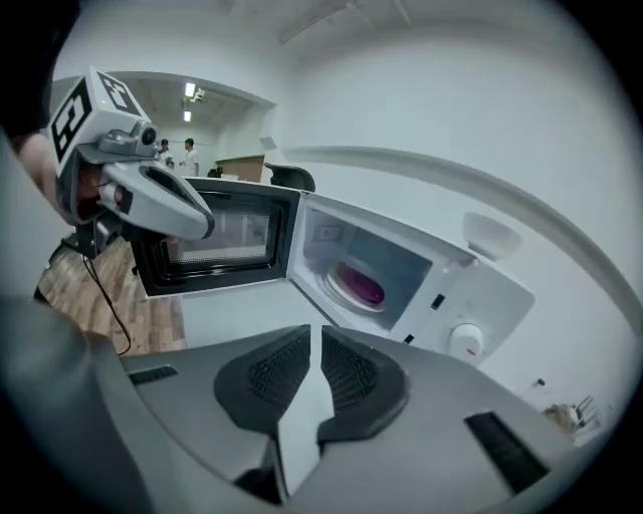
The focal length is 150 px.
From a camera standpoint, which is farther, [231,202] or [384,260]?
[384,260]

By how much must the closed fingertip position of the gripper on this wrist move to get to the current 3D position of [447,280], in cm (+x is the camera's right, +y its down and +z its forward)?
(16.7, -2.0, 4.9)

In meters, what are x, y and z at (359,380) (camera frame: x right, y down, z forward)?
(0.021, 0.067, 0.065)

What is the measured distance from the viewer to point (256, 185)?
0.266 metres

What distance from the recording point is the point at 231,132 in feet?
10.210

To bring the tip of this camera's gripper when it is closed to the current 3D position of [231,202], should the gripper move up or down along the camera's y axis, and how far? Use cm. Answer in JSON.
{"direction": "up", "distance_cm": 15.3}

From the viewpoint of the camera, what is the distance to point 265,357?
6.2 centimetres

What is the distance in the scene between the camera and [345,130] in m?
1.251

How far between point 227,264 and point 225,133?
543.5 cm

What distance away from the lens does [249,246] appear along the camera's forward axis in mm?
339

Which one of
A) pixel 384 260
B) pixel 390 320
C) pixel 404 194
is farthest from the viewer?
pixel 404 194

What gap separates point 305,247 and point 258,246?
0.420 ft

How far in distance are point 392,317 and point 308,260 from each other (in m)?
0.268

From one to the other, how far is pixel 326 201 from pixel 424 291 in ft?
0.768

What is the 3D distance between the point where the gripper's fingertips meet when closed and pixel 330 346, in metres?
0.022

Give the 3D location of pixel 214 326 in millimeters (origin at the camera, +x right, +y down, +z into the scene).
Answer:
(-202, 140, 243)

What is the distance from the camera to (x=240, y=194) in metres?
0.258

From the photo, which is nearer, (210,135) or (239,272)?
(239,272)

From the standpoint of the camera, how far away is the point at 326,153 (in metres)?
1.594

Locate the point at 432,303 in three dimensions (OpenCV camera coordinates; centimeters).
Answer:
(15.2, 6.6, 17.1)

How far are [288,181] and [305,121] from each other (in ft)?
5.228

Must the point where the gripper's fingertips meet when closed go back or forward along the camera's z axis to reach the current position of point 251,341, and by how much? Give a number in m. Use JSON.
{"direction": "back", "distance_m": 0.031}

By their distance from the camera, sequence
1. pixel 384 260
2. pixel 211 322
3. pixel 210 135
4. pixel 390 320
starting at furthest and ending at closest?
pixel 210 135, pixel 384 260, pixel 390 320, pixel 211 322

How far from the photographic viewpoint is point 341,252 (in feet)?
1.822

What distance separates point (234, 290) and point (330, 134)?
1.764 m

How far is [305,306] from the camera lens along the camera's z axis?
36.8 centimetres

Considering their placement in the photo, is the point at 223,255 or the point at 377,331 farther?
the point at 223,255
